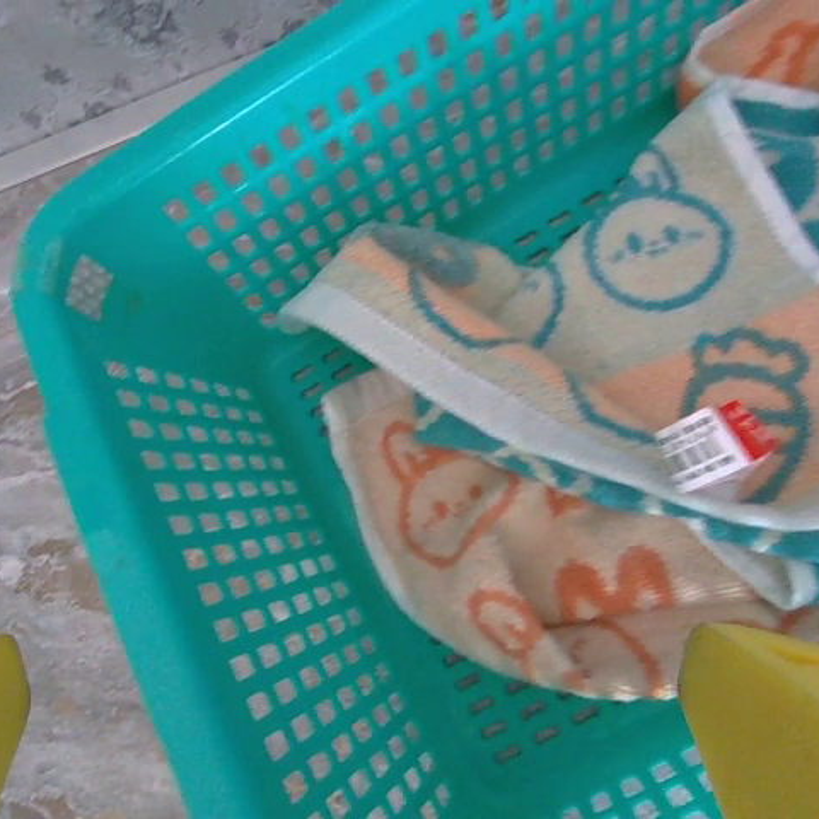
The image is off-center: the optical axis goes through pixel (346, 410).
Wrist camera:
Question: How is the red label positioned relative to the gripper's fingertips? Answer with x, y, z in millimeters, where the camera axes are x right, y up, z backward.
Answer: (109, 31, -90)

